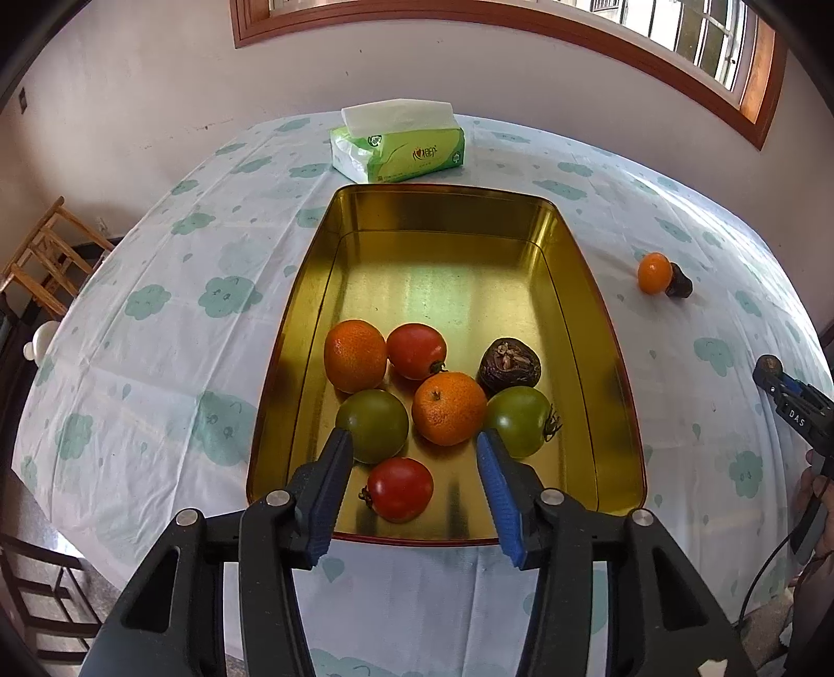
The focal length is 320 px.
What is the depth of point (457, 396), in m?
0.151
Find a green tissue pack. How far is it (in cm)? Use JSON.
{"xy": [386, 142], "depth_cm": 27.3}
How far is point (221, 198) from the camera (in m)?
0.317
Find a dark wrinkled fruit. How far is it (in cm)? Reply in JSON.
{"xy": [511, 363], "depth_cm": 17.3}
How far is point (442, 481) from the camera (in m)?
0.159
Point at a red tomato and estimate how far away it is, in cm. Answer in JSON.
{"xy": [415, 346], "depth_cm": 17.3}
